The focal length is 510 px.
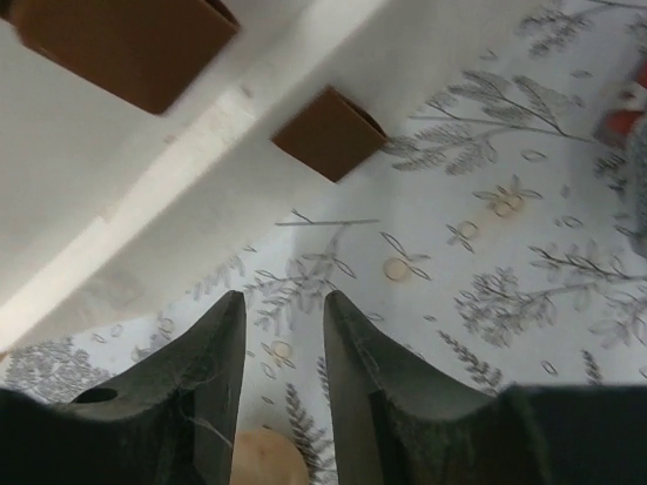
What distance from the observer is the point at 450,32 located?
0.452ft

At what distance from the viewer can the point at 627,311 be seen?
157mm

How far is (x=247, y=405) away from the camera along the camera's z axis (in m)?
0.206

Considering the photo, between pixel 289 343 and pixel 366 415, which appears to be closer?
pixel 366 415

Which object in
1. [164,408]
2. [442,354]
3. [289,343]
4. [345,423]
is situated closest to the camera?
[164,408]

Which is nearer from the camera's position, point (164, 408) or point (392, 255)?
point (164, 408)

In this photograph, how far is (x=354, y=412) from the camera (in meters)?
0.081

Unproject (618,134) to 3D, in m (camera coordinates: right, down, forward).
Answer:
(0.084, -0.031, 0.150)

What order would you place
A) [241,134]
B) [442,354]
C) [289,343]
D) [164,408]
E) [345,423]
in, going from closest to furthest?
1. [164,408]
2. [345,423]
3. [241,134]
4. [442,354]
5. [289,343]

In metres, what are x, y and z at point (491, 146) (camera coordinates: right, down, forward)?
(0.054, -0.031, 0.168)

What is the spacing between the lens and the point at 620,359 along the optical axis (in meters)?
0.158

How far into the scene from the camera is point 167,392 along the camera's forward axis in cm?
7.4

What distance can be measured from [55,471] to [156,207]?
95mm

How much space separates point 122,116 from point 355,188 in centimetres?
9.9

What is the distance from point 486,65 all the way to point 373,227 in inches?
2.55

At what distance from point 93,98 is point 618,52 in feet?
0.483

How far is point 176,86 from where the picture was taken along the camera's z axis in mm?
80

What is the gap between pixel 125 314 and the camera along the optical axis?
0.194 m

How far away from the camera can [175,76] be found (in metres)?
0.079

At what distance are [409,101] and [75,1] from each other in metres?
0.117

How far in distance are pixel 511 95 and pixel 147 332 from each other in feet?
0.572

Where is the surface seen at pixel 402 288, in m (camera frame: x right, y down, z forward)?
(0.027, 0.016, 0.181)
